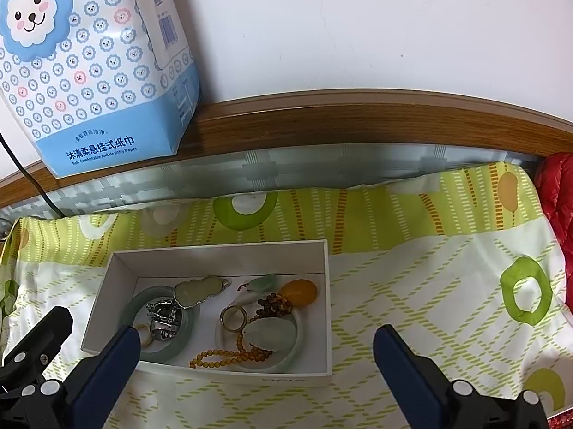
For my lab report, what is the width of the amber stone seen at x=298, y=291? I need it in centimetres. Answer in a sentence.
The amber stone seen at x=298, y=291 is roughly 2.4 cm across.

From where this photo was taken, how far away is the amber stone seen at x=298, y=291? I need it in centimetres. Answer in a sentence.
The amber stone seen at x=298, y=291 is at a depth of 20.9 cm.

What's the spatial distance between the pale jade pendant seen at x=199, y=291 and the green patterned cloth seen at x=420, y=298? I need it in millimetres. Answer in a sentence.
A string stretched from the pale jade pendant seen at x=199, y=291 to the green patterned cloth seen at x=420, y=298 would measure 182 mm.

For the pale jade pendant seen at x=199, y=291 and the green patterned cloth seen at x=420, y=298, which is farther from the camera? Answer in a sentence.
Between the pale jade pendant seen at x=199, y=291 and the green patterned cloth seen at x=420, y=298, the object deeper in the scene is the pale jade pendant.

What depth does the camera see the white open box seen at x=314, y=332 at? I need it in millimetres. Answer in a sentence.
The white open box seen at x=314, y=332 sits 201 mm from the camera.

